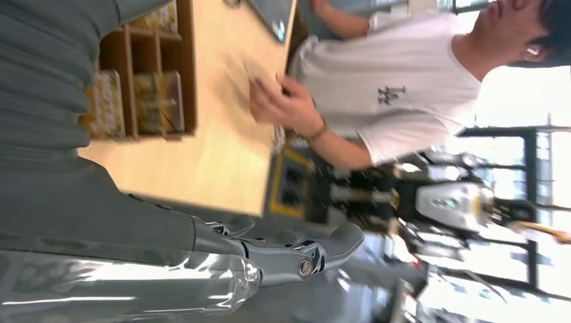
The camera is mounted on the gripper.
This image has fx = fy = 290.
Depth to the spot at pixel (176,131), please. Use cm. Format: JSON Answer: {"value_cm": 24.2}
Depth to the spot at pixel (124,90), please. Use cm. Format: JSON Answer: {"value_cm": 22.9}
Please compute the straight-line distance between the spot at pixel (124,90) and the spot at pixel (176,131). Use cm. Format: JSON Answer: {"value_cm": 5.0}
